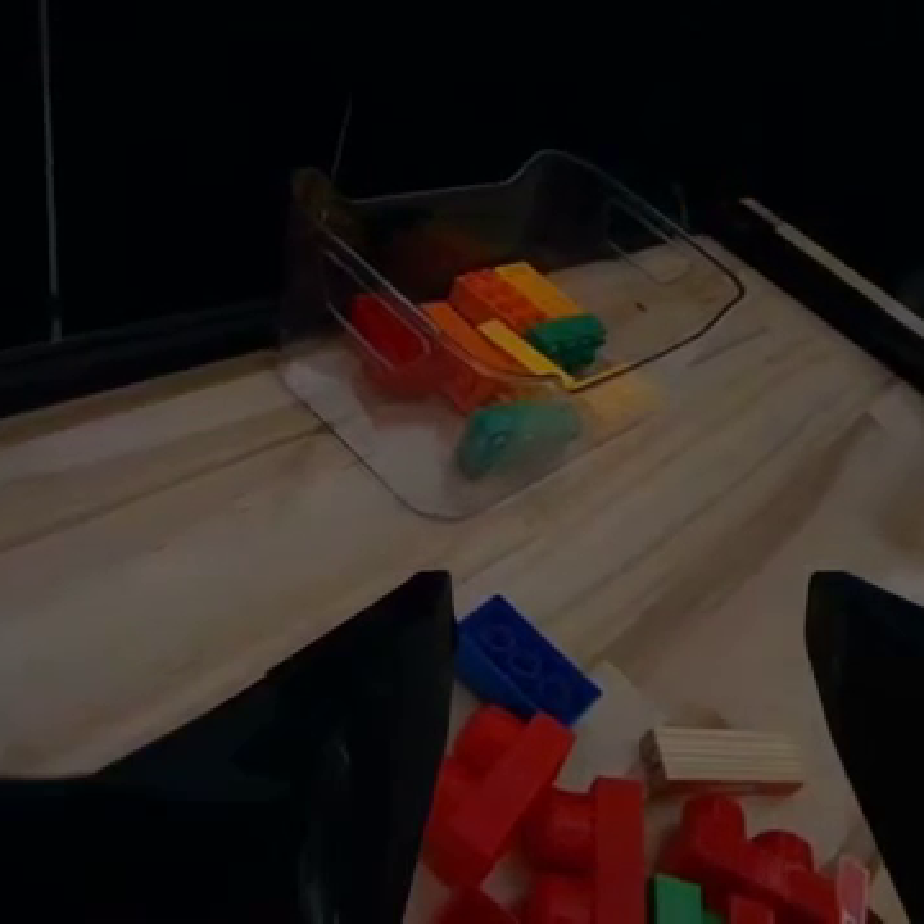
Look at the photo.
Q: Given the fingertips' 10 cm straight-line range, does the blue brick seen at <514, 668> lie out of range?
A: Yes
Q: In the frame, which way do you look from the green block seen at <519, 432> to find the blue brick seen at <514, 668>: down or up?
A: down
Q: Looking at the image, is the green block seen at <519, 432> to the left or to the right of the gripper's fingertips?
A: left
